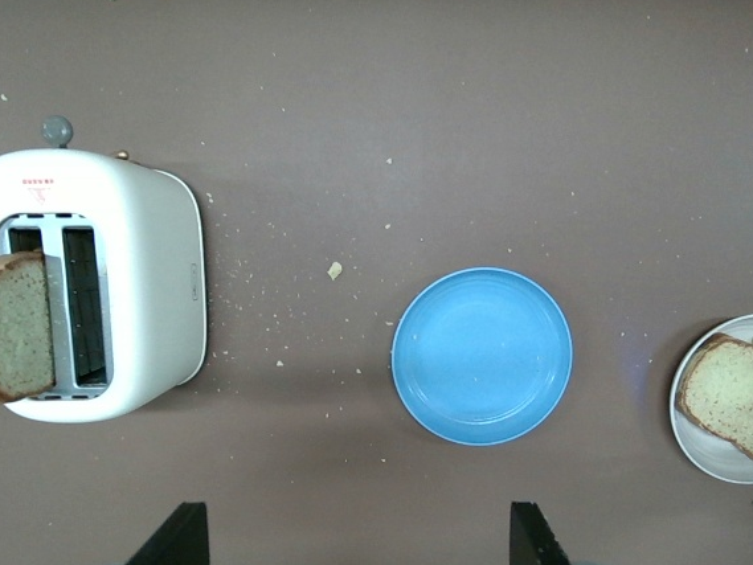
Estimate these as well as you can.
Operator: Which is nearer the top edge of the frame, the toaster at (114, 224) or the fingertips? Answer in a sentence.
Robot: The toaster at (114, 224) is nearer the top of the frame than the fingertips.
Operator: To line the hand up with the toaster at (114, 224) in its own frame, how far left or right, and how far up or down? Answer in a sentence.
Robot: In gripper coordinates, pointing the fingers straight at the toaster at (114, 224) calls for a shift of 8.2 in to the left and 4.6 in up.
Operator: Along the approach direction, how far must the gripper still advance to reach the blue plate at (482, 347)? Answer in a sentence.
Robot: The approach-axis offset between the TCP and the blue plate is 16.3 in.
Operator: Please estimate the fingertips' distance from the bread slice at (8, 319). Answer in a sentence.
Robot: Measured at the fingertips, my distance to the bread slice at (8, 319) is 13.3 in.
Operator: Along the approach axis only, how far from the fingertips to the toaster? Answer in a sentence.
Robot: Along the gripper's pointing direction, the toaster lies ahead of the fingertips by 9.7 in.
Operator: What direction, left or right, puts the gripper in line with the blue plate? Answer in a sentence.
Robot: To line up with the blue plate, the gripper must shift right.
